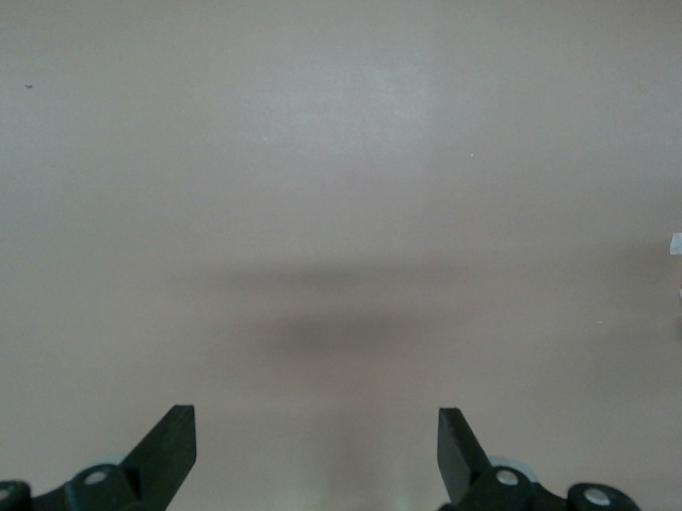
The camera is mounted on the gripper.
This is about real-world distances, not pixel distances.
| the point at (326, 95) → the point at (533, 246) length | 35.2 cm |
| the point at (199, 395) distance from lens | 62.9 cm |
| the point at (237, 379) camera depth | 62.3 cm |
| the point at (517, 227) distance from lens | 57.3 cm |
| the point at (413, 35) range from camera | 52.4 cm |
